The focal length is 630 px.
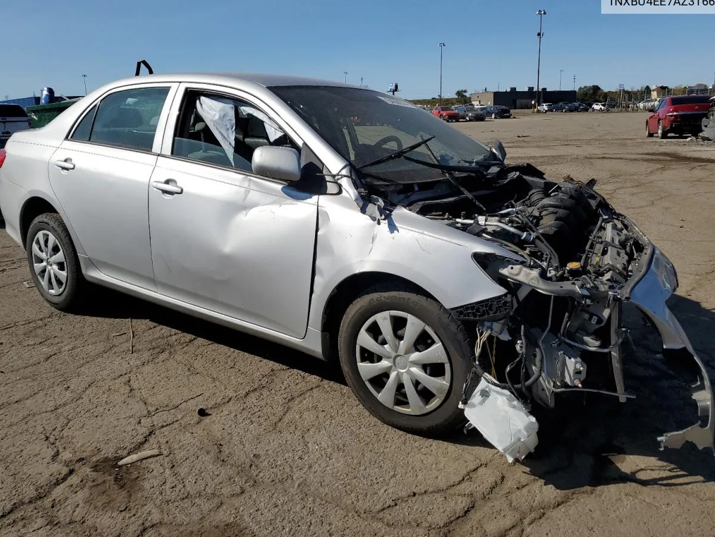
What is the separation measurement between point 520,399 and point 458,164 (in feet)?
5.72

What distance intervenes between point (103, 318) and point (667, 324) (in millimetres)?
3903

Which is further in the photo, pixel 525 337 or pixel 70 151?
pixel 70 151

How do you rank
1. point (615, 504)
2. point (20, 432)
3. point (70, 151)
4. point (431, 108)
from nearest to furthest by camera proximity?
point (615, 504) < point (20, 432) < point (70, 151) < point (431, 108)

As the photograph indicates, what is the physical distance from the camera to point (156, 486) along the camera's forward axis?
281cm

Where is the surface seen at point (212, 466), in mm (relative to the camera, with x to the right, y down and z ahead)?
(-687, 936, 2966)

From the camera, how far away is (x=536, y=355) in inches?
111

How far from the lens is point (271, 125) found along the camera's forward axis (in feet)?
11.8

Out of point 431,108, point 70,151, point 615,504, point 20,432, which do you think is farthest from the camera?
point 431,108

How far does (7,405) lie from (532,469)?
2.88 metres

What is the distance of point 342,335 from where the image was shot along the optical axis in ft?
10.7

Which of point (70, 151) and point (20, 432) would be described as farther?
point (70, 151)

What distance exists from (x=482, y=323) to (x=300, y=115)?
1575 millimetres

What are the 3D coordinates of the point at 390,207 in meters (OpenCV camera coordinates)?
(0.16, -0.30, 3.15)

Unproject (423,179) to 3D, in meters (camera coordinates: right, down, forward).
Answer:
(0.38, -0.50, 3.56)

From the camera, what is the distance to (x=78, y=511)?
104 inches

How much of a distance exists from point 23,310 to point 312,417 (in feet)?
9.86

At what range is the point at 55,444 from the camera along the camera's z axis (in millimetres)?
3151

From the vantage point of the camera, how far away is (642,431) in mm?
3222

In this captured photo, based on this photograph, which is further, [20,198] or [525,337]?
[20,198]

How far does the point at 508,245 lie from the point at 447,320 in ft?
1.51

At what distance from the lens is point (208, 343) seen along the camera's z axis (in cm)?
437

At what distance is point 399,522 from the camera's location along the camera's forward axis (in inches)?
102
